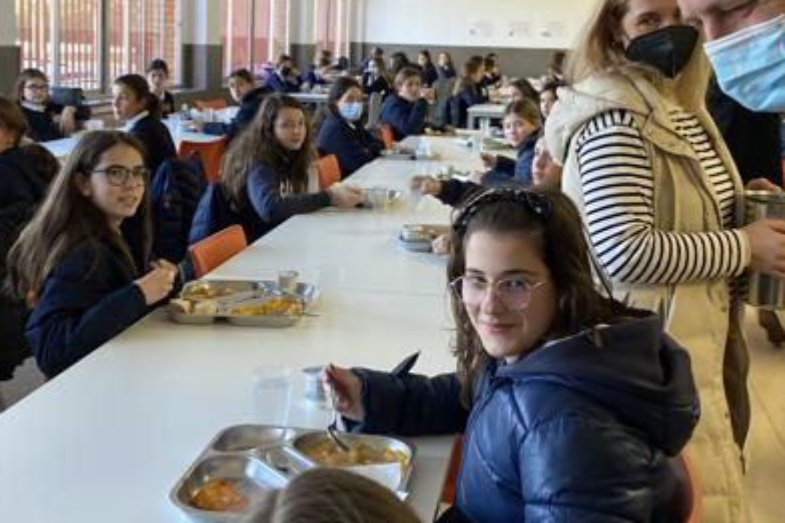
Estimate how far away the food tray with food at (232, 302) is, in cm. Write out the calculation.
Edges: (173, 299), (310, 305)
Actual size ≈ 34.9 cm
Size in pixels = √((310 − 173)² + (305 − 299)²) = 137 px
Focal length ≈ 970 px
Depth = focal length × actual size ÷ size in pixels = 970 × 34.9 ÷ 137 = 247.1 cm
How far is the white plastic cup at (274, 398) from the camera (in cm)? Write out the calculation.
Edges: (272, 365), (272, 424)
Actual size ≈ 11.1 cm
Size in pixels = 424 − 365 = 59 px
Depth = focal length × actual size ÷ size in pixels = 970 × 11.1 ÷ 59 = 182.5 cm
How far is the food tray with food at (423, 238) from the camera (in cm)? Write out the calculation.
Edges: (397, 236), (450, 236)
Actual size ≈ 18.3 cm
Size in pixels = 450 − 397 = 53 px
Depth = focal length × actual size ÷ size in pixels = 970 × 18.3 ÷ 53 = 334.9 cm
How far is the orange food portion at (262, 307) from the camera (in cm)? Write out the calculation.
Edges: (231, 308), (303, 307)
Actual size ≈ 18.3 cm
Size in pixels = √((303 − 231)² + (308 − 307)²) = 72 px
Depth = focal length × actual size ÷ size in pixels = 970 × 18.3 ÷ 72 = 246.5 cm
